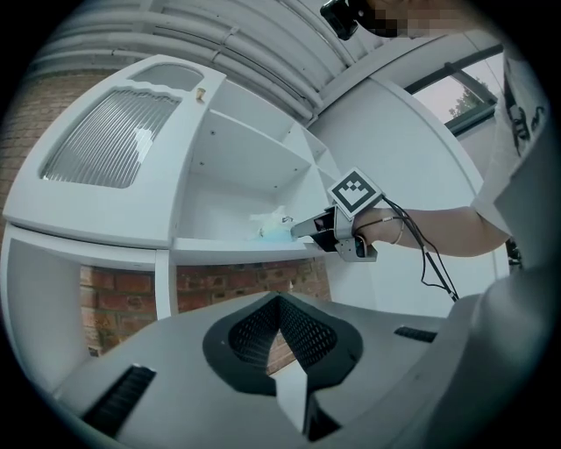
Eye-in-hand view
I'm wondering how far point (247, 274) is from point (174, 169). Use millimetres. Return JSON.
Answer: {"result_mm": 440}
Looking at this photo, what's the depth of point (337, 298)? Use millimetres. Return JSON.
Answer: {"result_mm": 622}
Figure out whether point (217, 160) or point (247, 274) is nearer the camera. Return JSON.
Answer: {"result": "point (217, 160)"}
So how far away from us is point (216, 255) in this picture? Use millimetres. Return JSON.
Answer: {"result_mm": 207}
What depth would a depth sensor at the camera report for point (312, 207)? Use millimetres. Return JSON.
Answer: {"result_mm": 458}
From the camera, how far is point (196, 227)? Use millimetres. Return JSON.
Answer: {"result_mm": 365}
